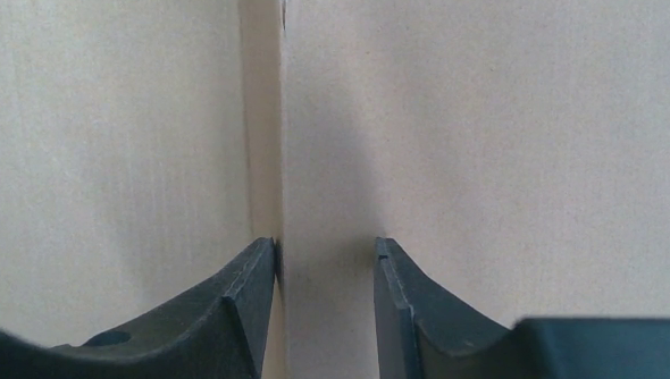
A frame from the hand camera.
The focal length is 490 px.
the spot at pixel (287, 93) depth from viewpoint = 13.5 centimetres
viewer distance to the paper box at (502, 116) = 16.1 centimetres
depth to the spot at pixel (529, 73) = 16.2 centimetres
the paper box at (502, 116) to the spot at pixel (9, 69) dist = 17.1 centimetres
estimated depth of the spot at pixel (585, 85) = 17.2 centimetres
measured depth of the spot at pixel (1, 326) = 19.1 centimetres
the spot at pixel (315, 17)–the spot at pixel (585, 85) distance = 10.2 centimetres
